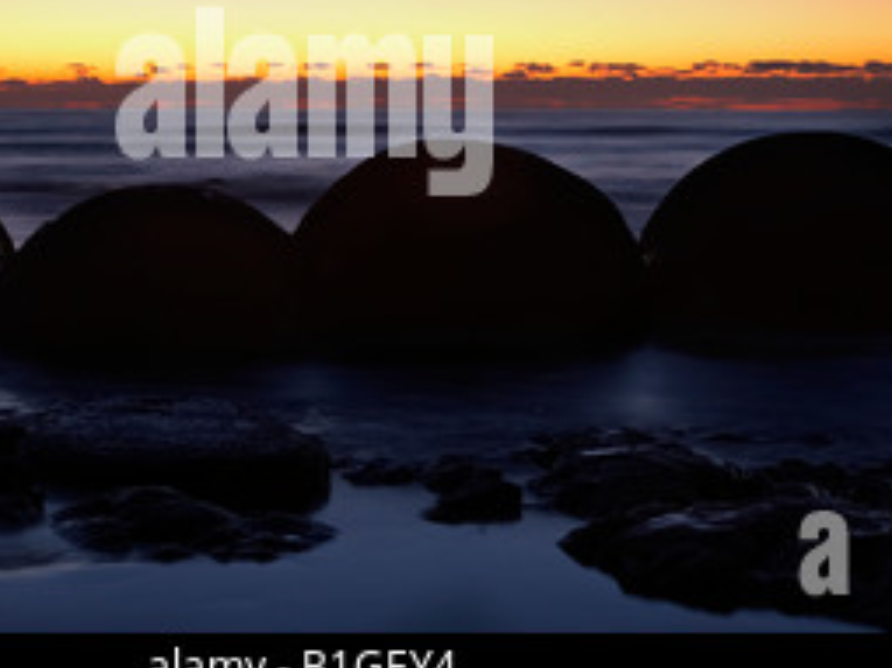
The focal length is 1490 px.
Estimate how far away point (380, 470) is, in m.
6.270
